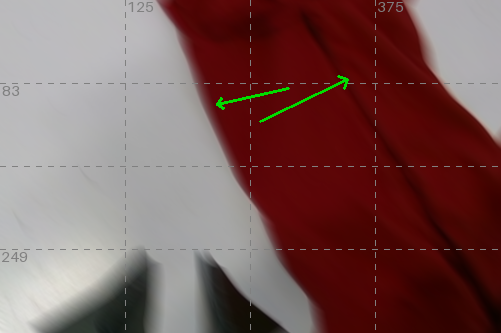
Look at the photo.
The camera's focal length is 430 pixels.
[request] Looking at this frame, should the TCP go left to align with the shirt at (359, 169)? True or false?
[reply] false
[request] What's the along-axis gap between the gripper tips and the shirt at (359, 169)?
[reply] 181 mm
